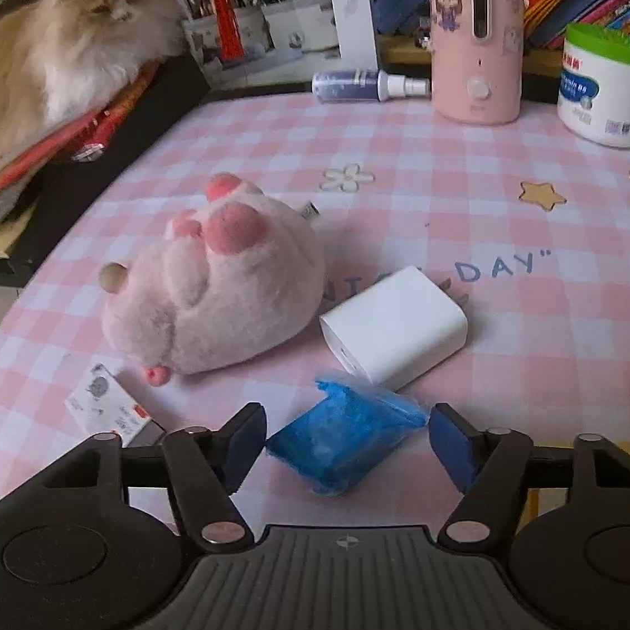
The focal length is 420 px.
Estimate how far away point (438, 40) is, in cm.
29.5
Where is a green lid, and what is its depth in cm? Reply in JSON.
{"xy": [609, 43], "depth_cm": 23.2}
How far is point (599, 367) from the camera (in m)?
0.173
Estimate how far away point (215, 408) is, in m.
0.186
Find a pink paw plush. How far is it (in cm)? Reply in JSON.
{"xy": [234, 280], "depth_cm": 15.2}
